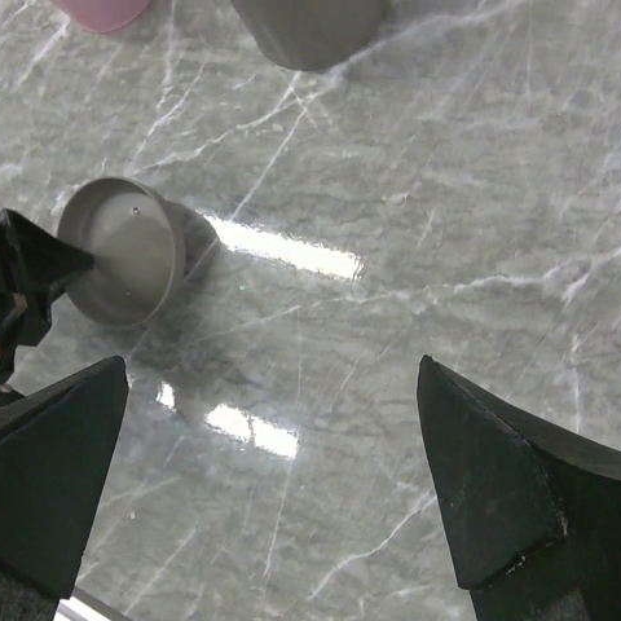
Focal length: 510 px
whats the distance to the pink container at pixel <93, 18> from the gripper fingers
A. 19 centimetres
B. 86 centimetres
C. 41 centimetres
D. 182 centimetres
Answer:
C
whats the distance to the grey container at pixel <307, 35> from the gripper fingers
A. 3 centimetres
B. 27 centimetres
C. 7 centimetres
D. 14 centimetres
Answer:
B
